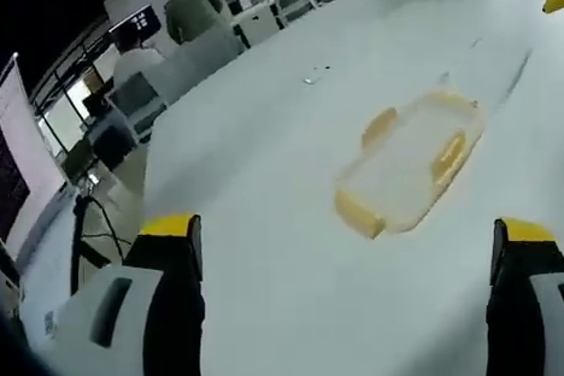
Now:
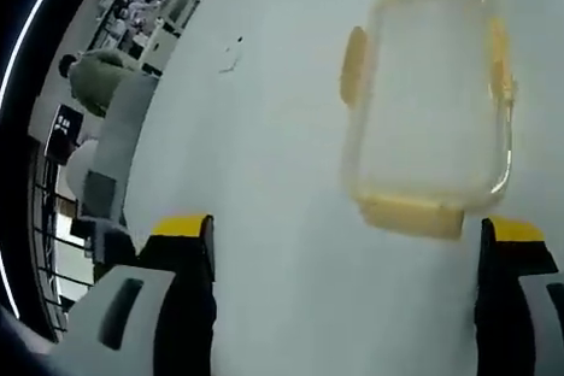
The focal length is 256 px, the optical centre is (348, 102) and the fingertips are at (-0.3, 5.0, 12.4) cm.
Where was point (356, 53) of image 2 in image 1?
[381, 124]
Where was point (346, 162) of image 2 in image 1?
[341, 177]
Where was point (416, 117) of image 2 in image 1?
[391, 173]
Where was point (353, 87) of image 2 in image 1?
[368, 142]
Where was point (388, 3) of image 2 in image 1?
[425, 102]
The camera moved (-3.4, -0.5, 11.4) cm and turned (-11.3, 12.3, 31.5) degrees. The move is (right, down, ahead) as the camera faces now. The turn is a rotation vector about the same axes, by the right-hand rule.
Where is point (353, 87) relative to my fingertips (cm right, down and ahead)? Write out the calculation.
In image 1: (368, 142)
Lens distortion: small
Without the rotation = (368, 142) rotated by (11.3, -12.3, -31.5) degrees = (320, 92)
Parallax in x = 320 - 353 = -33 px
Pixels from centre = 320 - 348 = -28 px
Depth = (focal length * move right - pixels from centre * move ahead) / parallax = (256 * (-3.4) - (-28) * 11.4) / (-33) = (-870.4 - (-319.2)) / (-33) = -551.2 / (-33) = 16.7 cm
Right of the camera = (x - centre x) * depth / focal length = (353 - 348) * 16.7 / 256 = 0.3 cm
Down from the camera = (y - centre y) * depth / focal length = (87 - 102) * 16.7 / 256 = -1.0 cm
Offset = (right, down, depth) - fingertips = (0.3, -1.0, 16.7) - (-0.3, 5.0, 12.4) = (0.6, -6.0, 4.3) cm
Between the fingers? no
